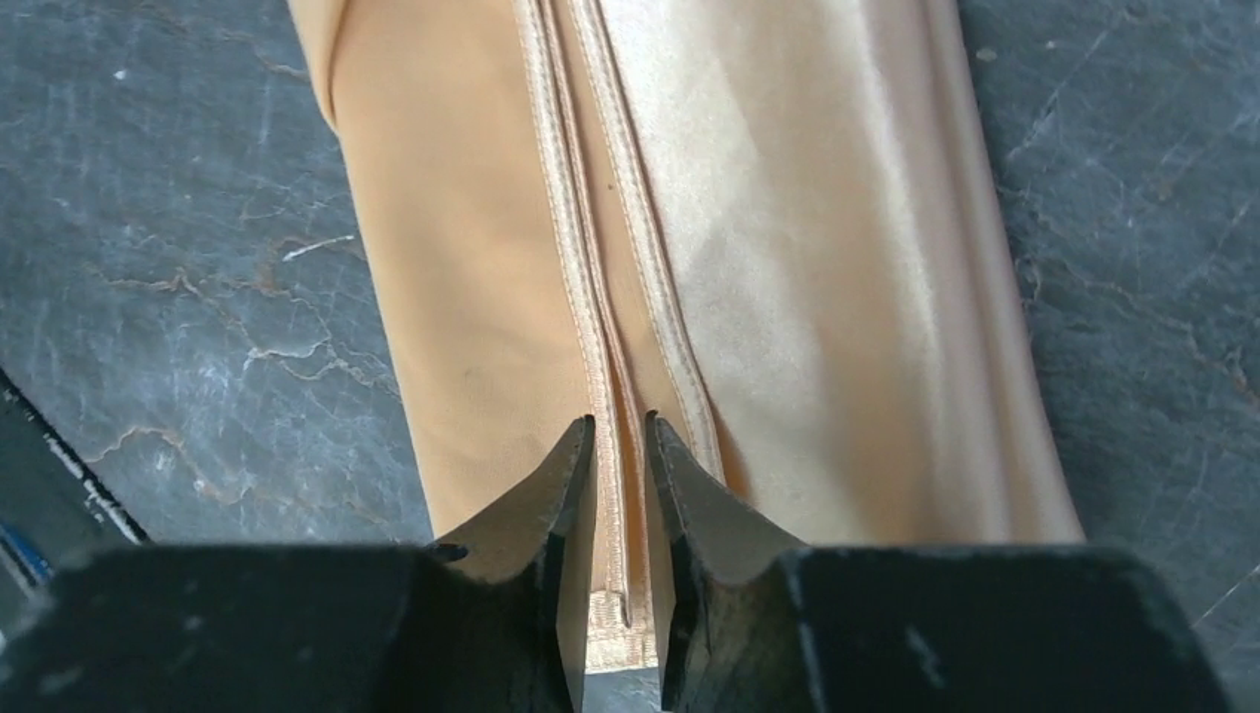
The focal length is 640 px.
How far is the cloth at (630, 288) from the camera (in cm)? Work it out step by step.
Actual size ≈ 16.1 cm
Edge pixels: (391, 354), (992, 189)
Size in pixels = sqrt((992 - 391)^2 + (354 - 189)^2) = 623 px
Depth = focal length * actual size / size in pixels = 640 * 16.1 / 623 = 16.5 cm
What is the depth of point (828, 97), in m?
0.14
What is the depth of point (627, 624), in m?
0.17
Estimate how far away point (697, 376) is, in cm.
16.0
